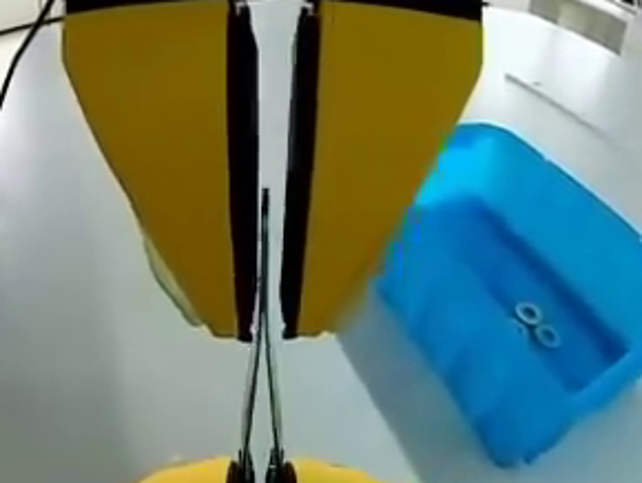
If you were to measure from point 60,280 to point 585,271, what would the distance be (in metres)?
0.27

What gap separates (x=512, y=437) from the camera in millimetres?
145

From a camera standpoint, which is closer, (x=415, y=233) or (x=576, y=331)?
(x=415, y=233)

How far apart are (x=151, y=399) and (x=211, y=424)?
0.03m

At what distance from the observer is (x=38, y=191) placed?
0.867 ft

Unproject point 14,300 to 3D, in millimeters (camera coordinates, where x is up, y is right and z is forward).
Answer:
(-28, -149, 192)

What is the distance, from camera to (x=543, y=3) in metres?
2.73

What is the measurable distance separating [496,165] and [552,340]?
0.12 metres

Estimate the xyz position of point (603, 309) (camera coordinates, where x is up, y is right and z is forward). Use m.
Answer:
(-0.034, 0.150, 0.213)

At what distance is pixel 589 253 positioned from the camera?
221 millimetres

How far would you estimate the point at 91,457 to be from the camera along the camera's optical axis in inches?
5.55

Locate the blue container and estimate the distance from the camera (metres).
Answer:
(539, 286), 0.234 metres

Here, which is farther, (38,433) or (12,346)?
(12,346)

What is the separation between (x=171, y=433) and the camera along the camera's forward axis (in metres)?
0.15

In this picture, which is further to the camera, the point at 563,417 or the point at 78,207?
the point at 78,207

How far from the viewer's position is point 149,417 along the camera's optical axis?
158mm

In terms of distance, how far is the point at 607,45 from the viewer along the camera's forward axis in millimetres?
2679

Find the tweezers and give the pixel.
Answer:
(262, 353)

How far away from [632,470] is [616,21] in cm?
341.1
